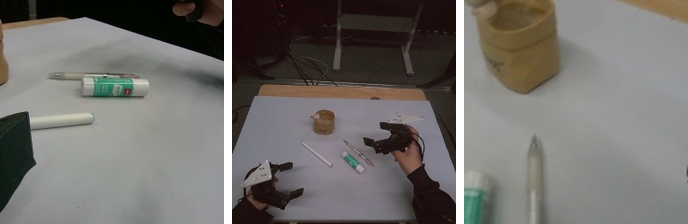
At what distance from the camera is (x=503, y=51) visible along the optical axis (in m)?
0.256

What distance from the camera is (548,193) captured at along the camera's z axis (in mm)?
231

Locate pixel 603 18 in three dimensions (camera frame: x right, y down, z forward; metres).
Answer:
(0.032, -0.115, 0.376)

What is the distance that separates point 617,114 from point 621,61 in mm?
73

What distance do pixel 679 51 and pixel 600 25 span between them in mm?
92

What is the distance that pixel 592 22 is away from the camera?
1.219 ft

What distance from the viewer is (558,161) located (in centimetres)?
24.9

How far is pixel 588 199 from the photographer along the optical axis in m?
0.229

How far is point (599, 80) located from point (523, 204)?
14.5 centimetres

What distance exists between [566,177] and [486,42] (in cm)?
13.9

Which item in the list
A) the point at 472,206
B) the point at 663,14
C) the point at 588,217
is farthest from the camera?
the point at 663,14

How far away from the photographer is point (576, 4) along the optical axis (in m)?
0.399

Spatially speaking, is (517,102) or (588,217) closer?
(588,217)

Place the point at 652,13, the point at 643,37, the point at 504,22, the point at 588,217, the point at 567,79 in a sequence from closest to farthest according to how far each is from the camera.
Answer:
the point at 588,217 → the point at 504,22 → the point at 567,79 → the point at 643,37 → the point at 652,13

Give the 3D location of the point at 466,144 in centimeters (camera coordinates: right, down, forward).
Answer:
(-9.9, 3.0, 25.8)

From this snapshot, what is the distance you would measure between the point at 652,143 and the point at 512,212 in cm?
12.5

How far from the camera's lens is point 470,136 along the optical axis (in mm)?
264

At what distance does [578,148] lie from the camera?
0.841 ft

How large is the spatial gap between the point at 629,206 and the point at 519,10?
203mm

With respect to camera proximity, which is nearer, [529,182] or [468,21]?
[529,182]

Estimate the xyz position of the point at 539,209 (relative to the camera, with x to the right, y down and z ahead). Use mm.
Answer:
(-28, 72, 222)

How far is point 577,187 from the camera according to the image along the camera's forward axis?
0.235 meters

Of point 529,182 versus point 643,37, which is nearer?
point 529,182
